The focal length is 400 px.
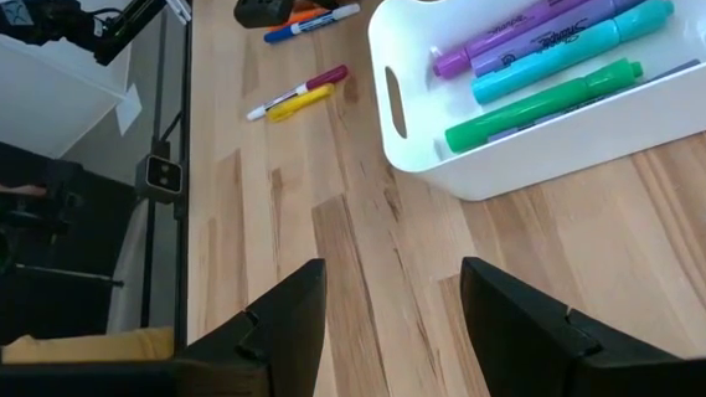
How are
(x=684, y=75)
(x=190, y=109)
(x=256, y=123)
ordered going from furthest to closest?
(x=190, y=109) → (x=256, y=123) → (x=684, y=75)

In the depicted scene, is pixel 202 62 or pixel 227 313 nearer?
pixel 227 313

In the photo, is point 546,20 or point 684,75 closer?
point 684,75

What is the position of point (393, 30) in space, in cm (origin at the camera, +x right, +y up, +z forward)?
(2.9, 11.9, 28.5)

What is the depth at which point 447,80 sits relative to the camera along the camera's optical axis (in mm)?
319

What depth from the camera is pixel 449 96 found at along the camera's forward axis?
314 millimetres

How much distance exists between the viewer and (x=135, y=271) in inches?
80.60

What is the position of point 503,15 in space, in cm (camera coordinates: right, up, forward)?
(10.7, 13.1, 28.6)

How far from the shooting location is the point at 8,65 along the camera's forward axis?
7.833ft

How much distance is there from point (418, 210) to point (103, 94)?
9.988 ft

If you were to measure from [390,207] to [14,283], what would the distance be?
207.7 centimetres

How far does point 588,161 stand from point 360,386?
0.21 meters

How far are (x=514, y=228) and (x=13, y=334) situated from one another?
2.17 meters

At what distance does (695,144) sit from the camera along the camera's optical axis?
21.7cm

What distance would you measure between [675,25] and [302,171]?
0.30m

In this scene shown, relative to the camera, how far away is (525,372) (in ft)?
0.23

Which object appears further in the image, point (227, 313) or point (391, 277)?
point (227, 313)

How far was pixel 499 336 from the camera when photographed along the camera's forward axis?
8.2 cm

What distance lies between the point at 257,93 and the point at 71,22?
1.655 feet

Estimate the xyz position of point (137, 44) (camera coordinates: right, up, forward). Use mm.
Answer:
(-1576, 1128, 2963)

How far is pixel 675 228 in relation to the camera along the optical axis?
21.0 centimetres

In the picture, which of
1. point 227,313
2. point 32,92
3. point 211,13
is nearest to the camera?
point 227,313

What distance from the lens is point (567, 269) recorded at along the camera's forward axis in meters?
0.23
